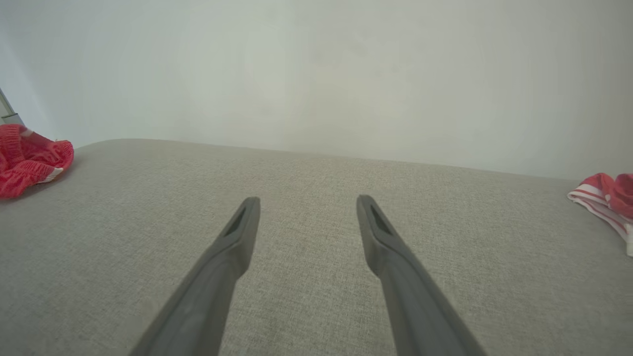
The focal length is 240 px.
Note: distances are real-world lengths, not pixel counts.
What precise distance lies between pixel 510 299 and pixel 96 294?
0.276 m

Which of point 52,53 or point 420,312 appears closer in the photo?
point 420,312

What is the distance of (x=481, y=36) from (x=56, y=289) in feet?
1.899

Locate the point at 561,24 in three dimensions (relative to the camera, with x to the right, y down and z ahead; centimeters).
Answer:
(35.0, -24.7, 32.3)

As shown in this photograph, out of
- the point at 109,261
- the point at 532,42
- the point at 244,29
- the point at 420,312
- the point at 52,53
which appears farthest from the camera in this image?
the point at 52,53

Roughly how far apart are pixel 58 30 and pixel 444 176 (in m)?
0.971

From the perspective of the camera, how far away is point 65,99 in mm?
689

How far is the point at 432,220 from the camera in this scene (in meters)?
0.213

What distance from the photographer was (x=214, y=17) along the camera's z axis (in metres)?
0.471

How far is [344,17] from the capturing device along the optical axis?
0.407 metres

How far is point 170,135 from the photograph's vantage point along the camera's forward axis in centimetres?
63.6

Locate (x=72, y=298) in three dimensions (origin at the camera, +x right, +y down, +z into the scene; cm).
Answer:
(-17.2, 7.2, 16.0)

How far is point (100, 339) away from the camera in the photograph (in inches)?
5.43

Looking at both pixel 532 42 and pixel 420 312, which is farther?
pixel 532 42

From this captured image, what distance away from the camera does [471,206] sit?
232 millimetres

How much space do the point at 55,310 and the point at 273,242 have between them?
6.06 inches

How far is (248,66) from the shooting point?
49.7cm

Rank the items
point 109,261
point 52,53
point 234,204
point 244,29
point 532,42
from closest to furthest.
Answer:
point 109,261, point 234,204, point 532,42, point 244,29, point 52,53

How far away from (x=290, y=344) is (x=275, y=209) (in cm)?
12.4

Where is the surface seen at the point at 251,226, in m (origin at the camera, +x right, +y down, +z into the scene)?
(-0.026, 0.012, 0.096)

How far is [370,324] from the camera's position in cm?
13.9

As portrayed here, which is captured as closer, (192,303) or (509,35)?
(192,303)

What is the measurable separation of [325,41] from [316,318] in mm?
458
